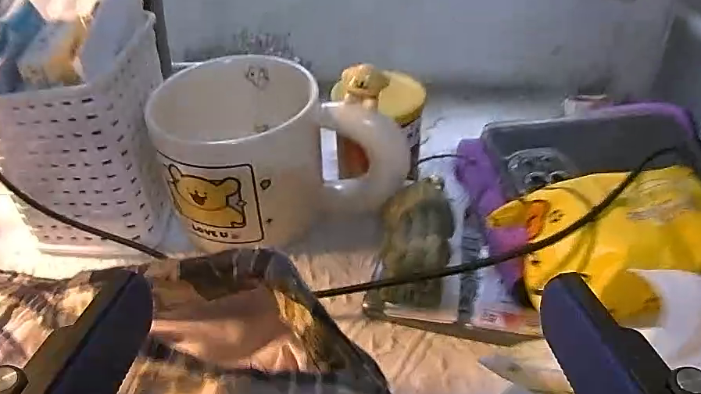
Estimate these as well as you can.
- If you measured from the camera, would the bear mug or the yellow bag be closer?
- the yellow bag
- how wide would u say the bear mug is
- ~10.9 centimetres
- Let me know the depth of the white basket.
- ~20.6 centimetres
